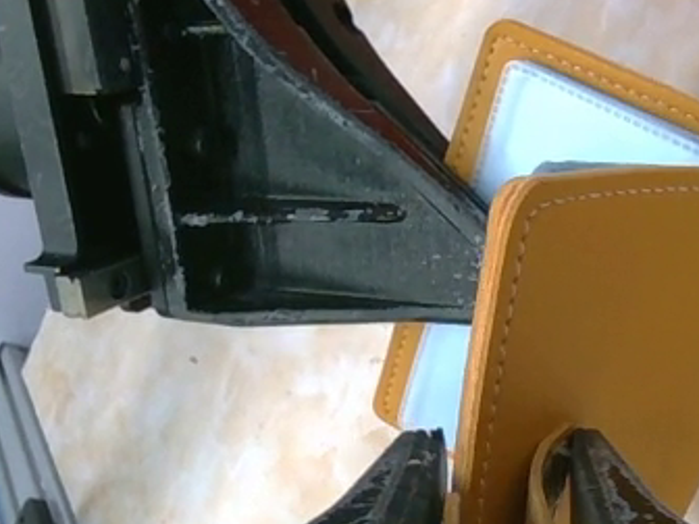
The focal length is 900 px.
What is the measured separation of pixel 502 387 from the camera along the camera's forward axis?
0.124m

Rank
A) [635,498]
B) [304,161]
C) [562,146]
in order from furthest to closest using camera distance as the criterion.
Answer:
[304,161] > [562,146] > [635,498]

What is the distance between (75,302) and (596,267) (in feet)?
0.385

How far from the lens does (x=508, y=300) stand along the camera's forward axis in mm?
119

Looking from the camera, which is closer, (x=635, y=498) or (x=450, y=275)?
(x=635, y=498)

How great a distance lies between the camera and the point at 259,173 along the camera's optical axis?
0.676 feet

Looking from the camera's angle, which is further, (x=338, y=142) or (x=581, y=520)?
(x=338, y=142)

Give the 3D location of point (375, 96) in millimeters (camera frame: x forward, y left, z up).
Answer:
(202, -6, 36)

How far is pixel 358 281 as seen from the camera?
0.666ft

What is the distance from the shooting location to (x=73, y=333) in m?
0.653

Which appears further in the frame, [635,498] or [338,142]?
[338,142]

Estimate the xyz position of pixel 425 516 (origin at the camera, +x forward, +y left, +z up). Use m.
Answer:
(0.114, -0.010, -0.033)

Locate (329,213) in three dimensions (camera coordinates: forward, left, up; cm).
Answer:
(19.6, 0.3, 1.0)

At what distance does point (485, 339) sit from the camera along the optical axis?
120mm

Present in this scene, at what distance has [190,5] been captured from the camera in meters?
0.197

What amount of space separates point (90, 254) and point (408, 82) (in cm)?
22.1

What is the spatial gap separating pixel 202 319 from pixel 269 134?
0.043 m

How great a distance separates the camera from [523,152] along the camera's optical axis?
0.183 meters

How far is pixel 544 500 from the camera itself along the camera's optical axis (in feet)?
0.424

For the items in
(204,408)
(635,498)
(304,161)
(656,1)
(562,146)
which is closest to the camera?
(635,498)

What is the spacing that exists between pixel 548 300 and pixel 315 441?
0.262m

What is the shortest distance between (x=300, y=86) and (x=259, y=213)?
0.030 metres

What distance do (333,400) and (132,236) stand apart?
0.172 metres
